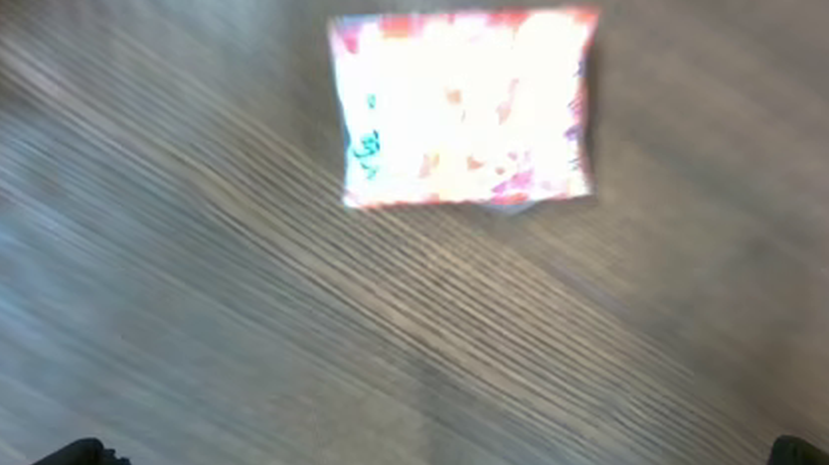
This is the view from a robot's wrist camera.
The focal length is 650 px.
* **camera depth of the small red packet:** 20.8 centimetres.
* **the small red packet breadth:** 7.8 centimetres.
